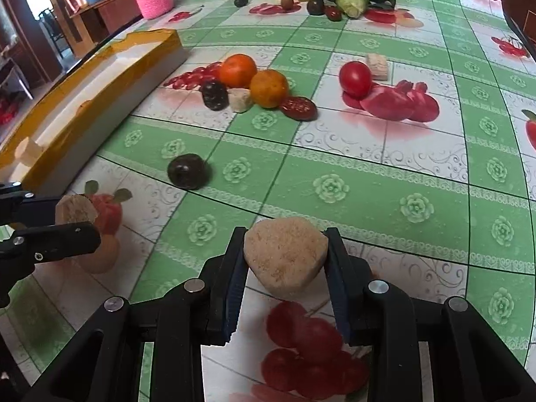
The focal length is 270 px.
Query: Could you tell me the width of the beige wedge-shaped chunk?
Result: 2.9cm
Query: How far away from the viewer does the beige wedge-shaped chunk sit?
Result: 9.3cm
